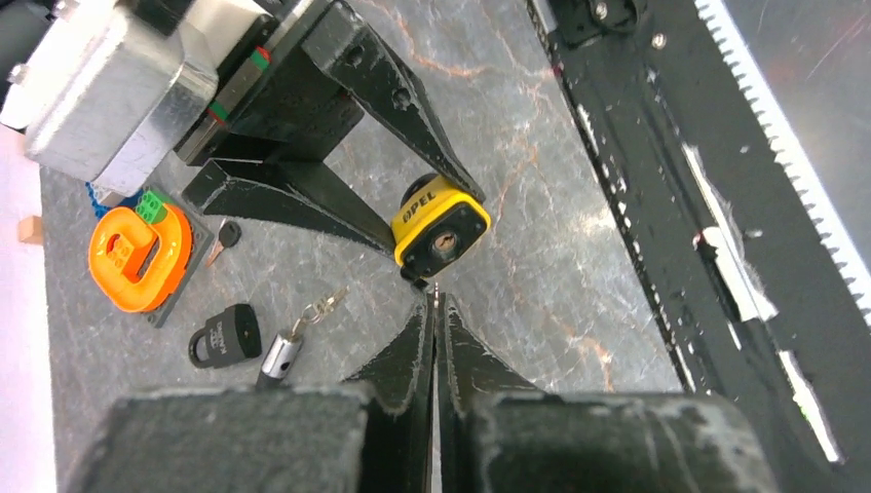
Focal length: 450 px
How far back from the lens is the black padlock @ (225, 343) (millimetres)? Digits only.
438
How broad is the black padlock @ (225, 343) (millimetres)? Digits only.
54
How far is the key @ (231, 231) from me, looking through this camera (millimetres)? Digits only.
486
